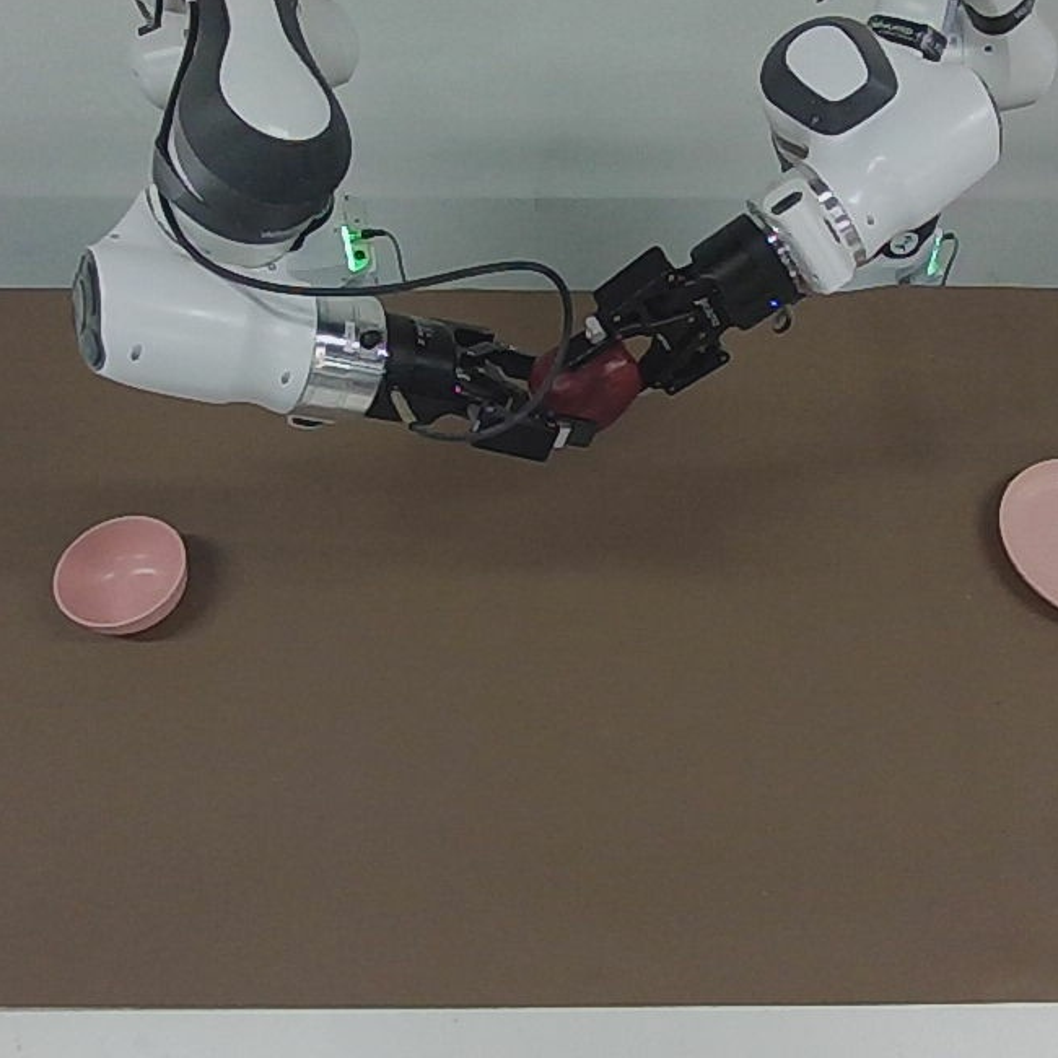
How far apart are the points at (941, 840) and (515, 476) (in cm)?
53.7
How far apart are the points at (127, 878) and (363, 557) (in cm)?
34.9
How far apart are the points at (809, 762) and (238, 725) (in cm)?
51.7
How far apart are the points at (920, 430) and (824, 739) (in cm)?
39.0
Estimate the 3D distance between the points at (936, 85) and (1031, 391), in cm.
56.4
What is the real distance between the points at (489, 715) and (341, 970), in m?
0.239
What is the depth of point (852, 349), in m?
1.194
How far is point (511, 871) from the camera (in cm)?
83.7
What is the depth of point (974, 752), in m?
0.899
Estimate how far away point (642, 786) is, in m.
0.879
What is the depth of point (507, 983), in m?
0.785
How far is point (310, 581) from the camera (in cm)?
99.5
